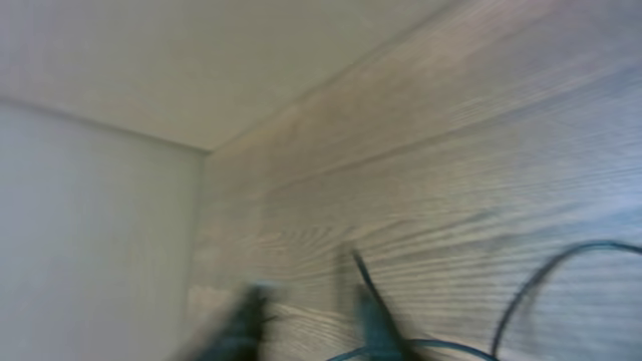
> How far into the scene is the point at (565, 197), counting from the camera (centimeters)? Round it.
27cm
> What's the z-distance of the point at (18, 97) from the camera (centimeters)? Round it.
70cm
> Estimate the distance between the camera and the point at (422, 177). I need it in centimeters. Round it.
38cm
